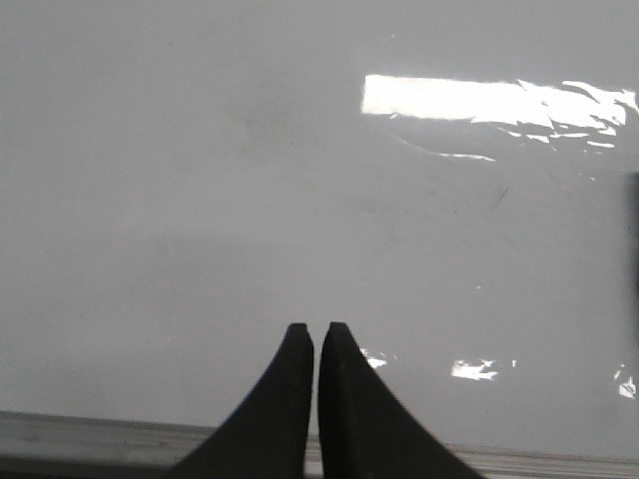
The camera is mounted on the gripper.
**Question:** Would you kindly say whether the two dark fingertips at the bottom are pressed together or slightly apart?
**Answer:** Slightly apart

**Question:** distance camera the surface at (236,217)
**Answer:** 250 mm

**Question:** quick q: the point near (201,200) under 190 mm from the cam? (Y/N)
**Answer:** N

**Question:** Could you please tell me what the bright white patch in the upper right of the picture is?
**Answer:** It is a reflection of light on the shiny, pale grey surface.

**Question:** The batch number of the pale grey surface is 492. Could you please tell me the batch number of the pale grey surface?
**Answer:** The batch number of the pale grey surface is 492.

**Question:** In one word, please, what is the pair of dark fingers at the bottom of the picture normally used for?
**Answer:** Grasping

